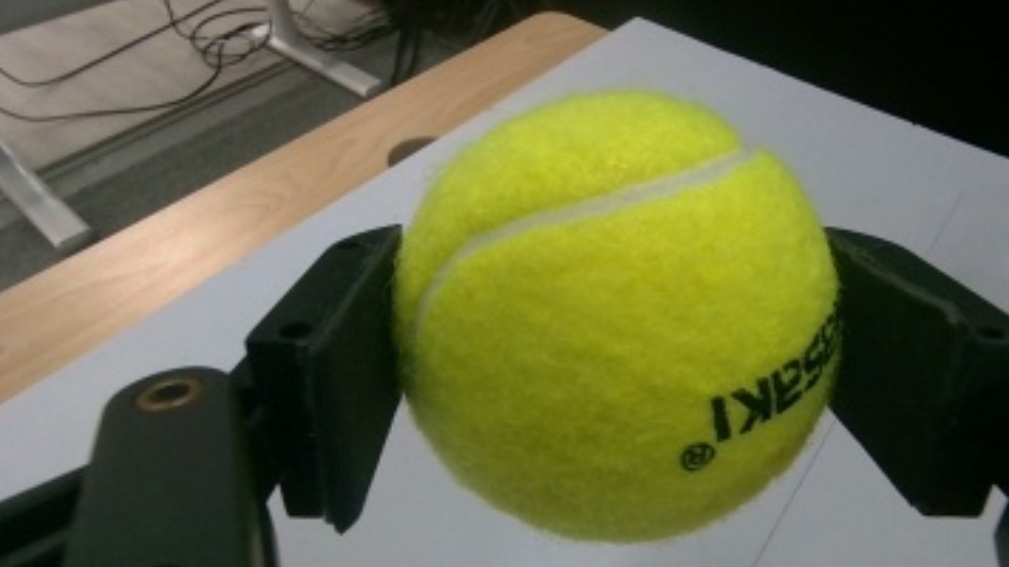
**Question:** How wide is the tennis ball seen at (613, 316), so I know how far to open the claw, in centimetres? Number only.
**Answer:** 6.6

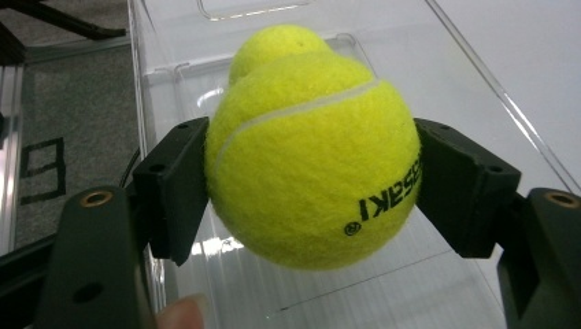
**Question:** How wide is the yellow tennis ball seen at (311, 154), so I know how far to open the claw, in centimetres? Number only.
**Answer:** 6.7

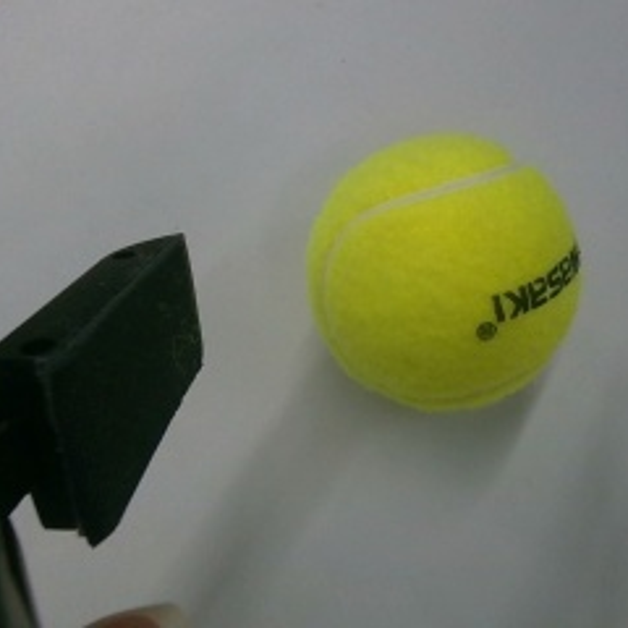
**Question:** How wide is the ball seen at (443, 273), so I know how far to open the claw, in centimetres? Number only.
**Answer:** 6.0

